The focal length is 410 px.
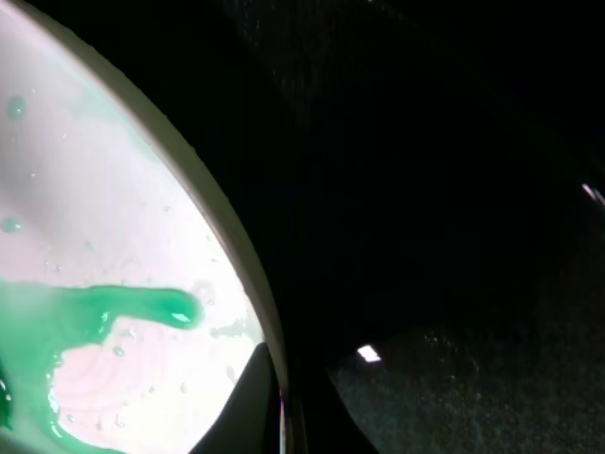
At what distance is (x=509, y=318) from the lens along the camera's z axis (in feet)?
0.278

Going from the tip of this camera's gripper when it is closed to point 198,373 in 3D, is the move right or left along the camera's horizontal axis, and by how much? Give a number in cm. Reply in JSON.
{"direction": "left", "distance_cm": 2.2}

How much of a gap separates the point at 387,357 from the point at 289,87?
63 millimetres

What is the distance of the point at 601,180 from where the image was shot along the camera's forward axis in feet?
0.231

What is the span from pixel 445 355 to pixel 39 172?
0.102 meters

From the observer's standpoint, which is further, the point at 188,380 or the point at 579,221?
the point at 188,380

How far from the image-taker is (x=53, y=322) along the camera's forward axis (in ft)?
0.370

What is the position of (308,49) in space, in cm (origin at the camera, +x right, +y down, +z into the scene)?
(0.1, -3.1, 7.1)

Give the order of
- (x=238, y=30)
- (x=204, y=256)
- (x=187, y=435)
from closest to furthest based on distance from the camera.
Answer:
(x=238, y=30)
(x=204, y=256)
(x=187, y=435)

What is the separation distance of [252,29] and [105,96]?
3.5 cm

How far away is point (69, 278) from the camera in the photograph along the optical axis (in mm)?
104

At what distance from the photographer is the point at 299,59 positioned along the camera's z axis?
7.2cm

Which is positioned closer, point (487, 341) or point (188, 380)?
point (487, 341)

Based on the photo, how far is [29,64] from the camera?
8.3 centimetres

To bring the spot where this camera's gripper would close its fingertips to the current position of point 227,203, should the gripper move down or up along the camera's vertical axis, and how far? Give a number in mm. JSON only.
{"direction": "up", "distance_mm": 40}

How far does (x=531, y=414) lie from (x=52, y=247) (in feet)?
0.396

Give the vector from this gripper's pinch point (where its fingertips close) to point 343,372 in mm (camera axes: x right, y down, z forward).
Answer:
(16, 1, 5)

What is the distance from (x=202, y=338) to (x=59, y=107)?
6.3 cm

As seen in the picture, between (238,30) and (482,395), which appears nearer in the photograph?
(238,30)

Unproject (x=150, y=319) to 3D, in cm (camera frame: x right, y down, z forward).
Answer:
(-4.0, 2.4, 10.4)

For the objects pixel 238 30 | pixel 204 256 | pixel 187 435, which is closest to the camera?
pixel 238 30

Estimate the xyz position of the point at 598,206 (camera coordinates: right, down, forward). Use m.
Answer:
(0.050, -0.004, 0.072)

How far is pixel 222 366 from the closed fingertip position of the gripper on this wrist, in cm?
1.9

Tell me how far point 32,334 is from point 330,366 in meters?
0.090

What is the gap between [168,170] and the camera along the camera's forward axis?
0.086 m

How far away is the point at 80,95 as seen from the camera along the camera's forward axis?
0.084 meters

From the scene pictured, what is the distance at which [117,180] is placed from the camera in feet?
0.295
